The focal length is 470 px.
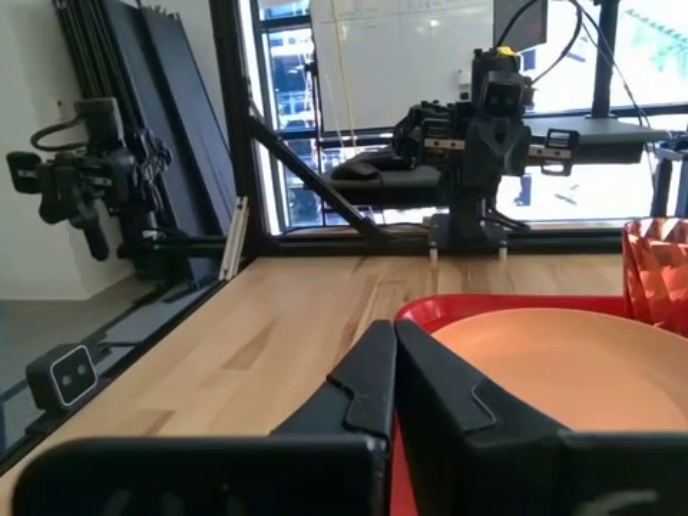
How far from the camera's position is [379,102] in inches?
124.31

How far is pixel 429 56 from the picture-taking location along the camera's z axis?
2971mm

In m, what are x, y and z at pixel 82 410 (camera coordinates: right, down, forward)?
(-0.240, 0.140, 0.429)

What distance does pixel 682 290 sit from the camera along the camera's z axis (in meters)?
0.41

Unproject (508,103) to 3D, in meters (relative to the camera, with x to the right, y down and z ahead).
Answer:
(0.201, -0.189, 0.569)

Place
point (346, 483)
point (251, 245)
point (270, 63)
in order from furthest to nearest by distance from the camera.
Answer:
point (270, 63), point (251, 245), point (346, 483)

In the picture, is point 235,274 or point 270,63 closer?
point 235,274

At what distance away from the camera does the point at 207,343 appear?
1.753 feet

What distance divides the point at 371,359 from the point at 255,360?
0.43m

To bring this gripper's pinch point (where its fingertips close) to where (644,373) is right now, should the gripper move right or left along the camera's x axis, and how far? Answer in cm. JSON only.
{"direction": "right", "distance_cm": 24.4}

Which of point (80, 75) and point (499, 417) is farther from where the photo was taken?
point (80, 75)

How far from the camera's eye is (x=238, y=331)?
0.56m

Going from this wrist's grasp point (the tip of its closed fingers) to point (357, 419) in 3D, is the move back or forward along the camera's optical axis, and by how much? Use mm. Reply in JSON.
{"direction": "back", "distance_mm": 47}

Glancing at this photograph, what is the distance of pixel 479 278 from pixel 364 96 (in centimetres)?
277.3

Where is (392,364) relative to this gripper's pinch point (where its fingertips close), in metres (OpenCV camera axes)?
(-0.004, 0.000, -0.029)

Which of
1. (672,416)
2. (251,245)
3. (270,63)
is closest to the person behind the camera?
(672,416)

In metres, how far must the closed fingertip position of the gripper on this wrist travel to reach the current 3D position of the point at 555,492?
0.07

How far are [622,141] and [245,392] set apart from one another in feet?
2.96

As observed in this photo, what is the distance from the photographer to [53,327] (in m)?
2.62

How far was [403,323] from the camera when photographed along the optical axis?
0.336ft

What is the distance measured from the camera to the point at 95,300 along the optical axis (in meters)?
2.98

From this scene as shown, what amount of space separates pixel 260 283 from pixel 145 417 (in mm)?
312

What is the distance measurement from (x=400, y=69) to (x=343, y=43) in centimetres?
42.8

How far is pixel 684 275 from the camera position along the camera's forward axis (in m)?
0.41

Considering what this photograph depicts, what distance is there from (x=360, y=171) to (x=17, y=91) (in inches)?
91.75

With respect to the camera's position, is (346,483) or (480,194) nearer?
(346,483)

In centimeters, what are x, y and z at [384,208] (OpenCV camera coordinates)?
(9.5, -11.4, 108.0)
